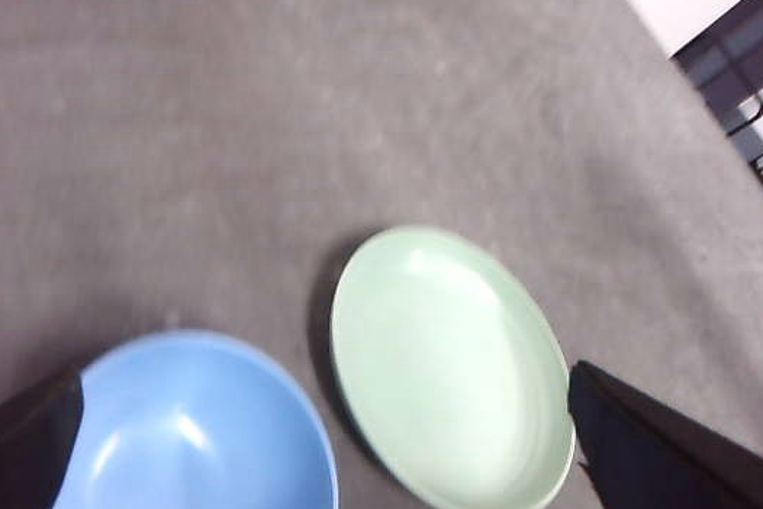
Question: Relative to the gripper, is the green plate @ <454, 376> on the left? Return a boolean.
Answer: false

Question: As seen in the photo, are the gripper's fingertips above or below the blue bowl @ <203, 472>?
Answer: Above.

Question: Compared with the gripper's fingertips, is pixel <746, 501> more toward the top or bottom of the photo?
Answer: Bottom.

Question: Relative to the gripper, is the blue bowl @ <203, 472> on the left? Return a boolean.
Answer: true

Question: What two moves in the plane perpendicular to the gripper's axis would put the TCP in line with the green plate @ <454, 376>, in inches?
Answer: 3.4 inches right, 7.3 inches down.

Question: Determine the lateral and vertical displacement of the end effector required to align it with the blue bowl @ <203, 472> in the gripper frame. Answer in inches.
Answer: 2.5 inches left, 6.5 inches down.

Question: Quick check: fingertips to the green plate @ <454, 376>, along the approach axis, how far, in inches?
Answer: 11.2 inches forward.

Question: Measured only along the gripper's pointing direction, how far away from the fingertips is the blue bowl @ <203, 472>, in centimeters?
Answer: About 16.7 centimeters.

